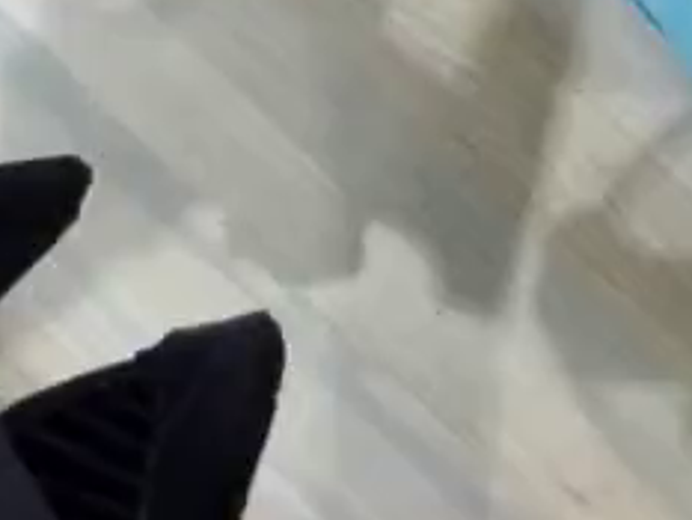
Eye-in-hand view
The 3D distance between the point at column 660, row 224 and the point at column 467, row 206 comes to 7.5cm.
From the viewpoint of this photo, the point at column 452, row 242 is 42.5cm away.
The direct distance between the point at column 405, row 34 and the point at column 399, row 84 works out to 1.9cm.
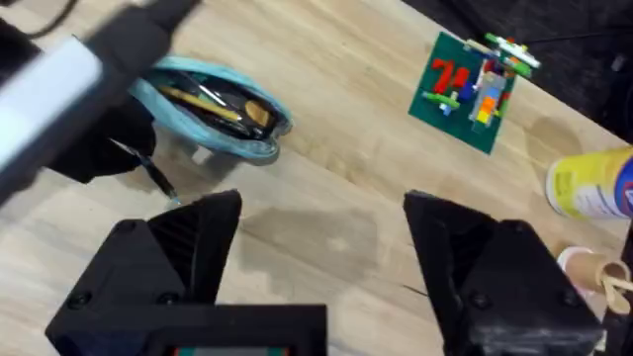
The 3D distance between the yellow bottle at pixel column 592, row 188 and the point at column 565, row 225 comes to 11.0cm.
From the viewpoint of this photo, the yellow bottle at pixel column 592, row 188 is 52.8cm away.
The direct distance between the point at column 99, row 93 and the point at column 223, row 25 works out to 39.8cm.
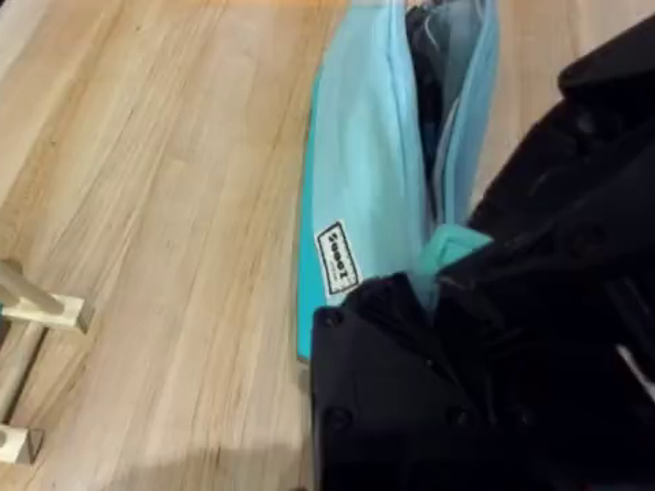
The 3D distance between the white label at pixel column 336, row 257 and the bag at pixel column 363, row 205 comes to 2.3cm.
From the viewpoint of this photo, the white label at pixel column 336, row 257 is 18.9cm away.
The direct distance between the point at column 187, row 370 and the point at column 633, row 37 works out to 23.4cm.
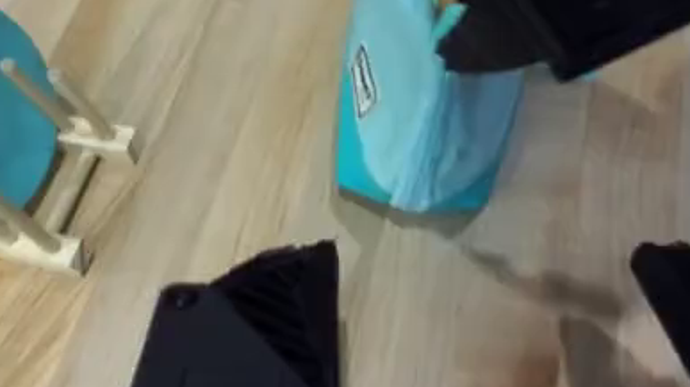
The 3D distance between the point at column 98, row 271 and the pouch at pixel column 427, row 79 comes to 19.5cm.
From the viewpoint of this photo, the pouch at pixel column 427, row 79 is 25.7cm away.
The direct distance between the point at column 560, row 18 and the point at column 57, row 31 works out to 35.3cm.
